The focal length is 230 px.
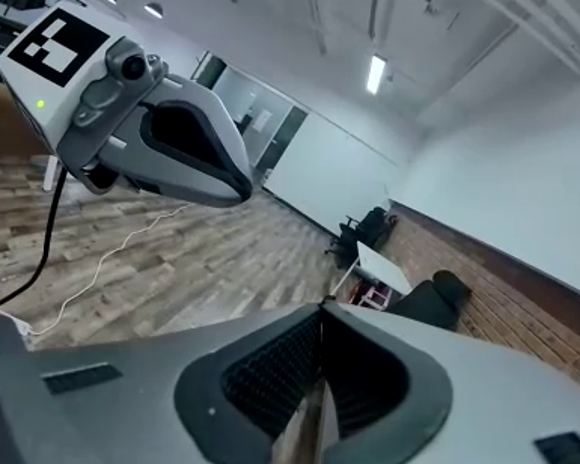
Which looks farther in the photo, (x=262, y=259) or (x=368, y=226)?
(x=368, y=226)

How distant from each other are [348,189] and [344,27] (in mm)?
3029

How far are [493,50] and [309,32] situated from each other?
3230mm

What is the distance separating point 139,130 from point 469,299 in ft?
5.521

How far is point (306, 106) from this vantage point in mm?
4422

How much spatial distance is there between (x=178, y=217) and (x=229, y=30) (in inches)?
168.78

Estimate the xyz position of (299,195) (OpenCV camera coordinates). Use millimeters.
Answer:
(190, -799, 4925)

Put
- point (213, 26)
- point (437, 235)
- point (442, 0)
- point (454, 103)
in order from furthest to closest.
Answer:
point (213, 26)
point (454, 103)
point (437, 235)
point (442, 0)

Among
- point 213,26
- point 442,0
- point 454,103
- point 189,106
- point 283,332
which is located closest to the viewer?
point 283,332

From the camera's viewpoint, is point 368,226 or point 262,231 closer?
point 262,231

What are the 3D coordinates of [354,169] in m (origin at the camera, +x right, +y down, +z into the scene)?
(1.341, -1.287, 4.471)

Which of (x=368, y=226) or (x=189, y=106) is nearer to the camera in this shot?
(x=189, y=106)

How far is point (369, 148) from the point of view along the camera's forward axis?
4293mm

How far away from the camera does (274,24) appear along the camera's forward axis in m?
3.572

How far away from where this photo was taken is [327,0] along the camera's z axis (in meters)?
2.142

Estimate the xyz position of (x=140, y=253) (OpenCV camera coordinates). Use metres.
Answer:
(-1.122, 0.192, 1.621)

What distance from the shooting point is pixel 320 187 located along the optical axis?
15.593 ft

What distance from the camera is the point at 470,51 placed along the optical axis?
1.434m

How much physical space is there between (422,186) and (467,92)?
1412 millimetres

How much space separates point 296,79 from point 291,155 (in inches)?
67.96

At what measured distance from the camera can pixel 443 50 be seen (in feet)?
5.468

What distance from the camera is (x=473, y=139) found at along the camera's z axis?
1.847 metres

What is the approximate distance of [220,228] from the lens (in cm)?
265.1
